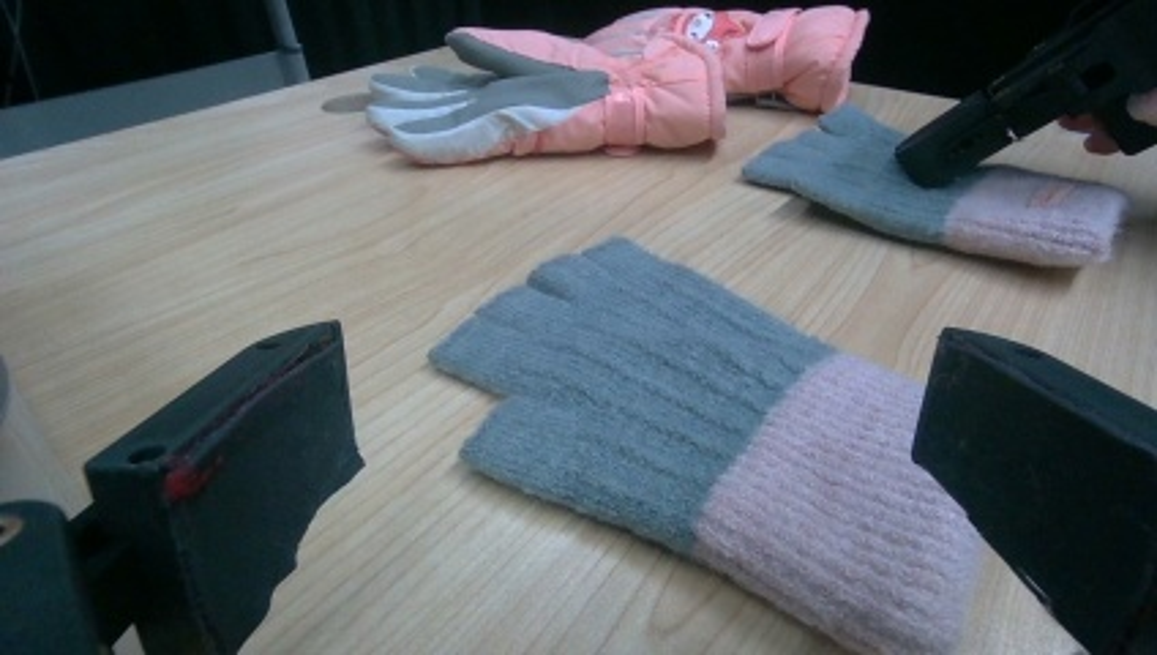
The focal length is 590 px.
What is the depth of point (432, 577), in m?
0.138
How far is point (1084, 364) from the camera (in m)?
0.191
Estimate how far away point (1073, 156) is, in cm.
32.9
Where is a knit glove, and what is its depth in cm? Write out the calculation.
Pixel: (691, 424)
Edge pixels: (473, 317), (976, 557)
Size in the image = √((976 - 473)² + (557 - 317)²) = 557 px
True size ≈ 15.4 cm
Depth = focal length · true size / size in the image = 590 · 15.4 / 557 = 16.3 cm
